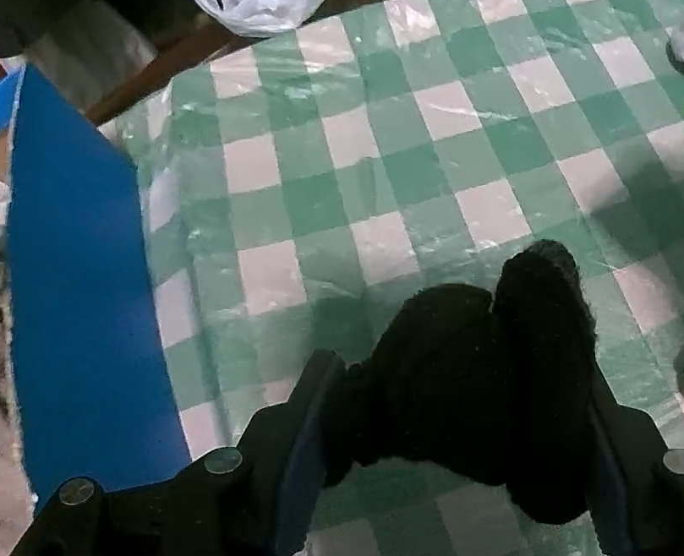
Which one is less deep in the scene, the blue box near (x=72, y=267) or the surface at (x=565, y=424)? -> The surface at (x=565, y=424) is in front.
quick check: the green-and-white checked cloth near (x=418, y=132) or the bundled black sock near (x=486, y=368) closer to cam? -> The bundled black sock is in front.
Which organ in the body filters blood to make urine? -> the kidney
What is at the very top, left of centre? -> a white plastic bag
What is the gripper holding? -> a bundled black fabric item, like a sock
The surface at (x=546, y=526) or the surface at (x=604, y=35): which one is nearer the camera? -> I'd say the surface at (x=546, y=526).
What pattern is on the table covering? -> green and white checks
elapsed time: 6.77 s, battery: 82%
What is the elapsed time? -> 6.77 s
